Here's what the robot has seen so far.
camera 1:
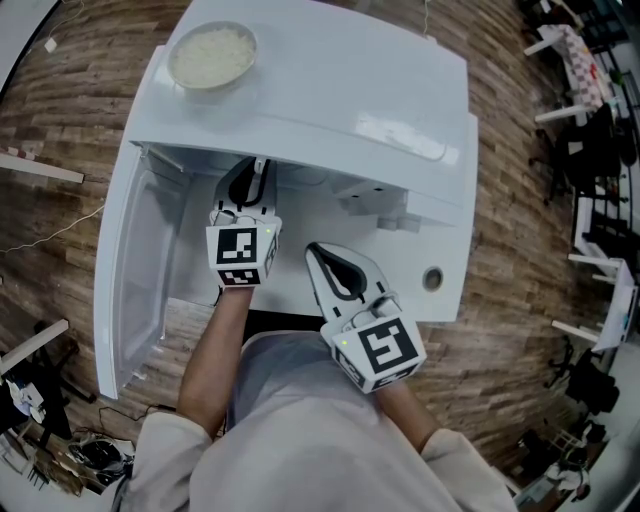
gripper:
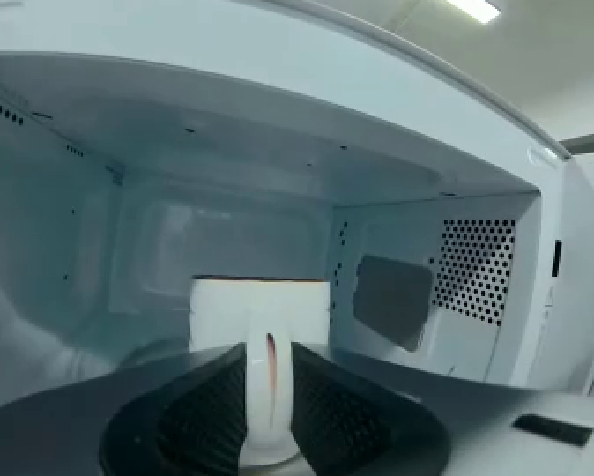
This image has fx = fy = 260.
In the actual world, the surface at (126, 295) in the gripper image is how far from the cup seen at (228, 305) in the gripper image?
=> ~9.6in
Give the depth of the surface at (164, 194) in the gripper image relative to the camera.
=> ~11.7in
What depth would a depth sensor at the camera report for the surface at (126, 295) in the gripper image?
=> ~11.1in
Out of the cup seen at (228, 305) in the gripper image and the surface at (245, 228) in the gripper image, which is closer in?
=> The cup seen at (228, 305) in the gripper image
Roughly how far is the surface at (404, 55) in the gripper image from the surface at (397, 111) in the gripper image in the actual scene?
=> ~1.0in
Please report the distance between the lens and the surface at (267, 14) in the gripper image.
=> ~2.6in
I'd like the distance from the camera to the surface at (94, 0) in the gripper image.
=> ~1.9in
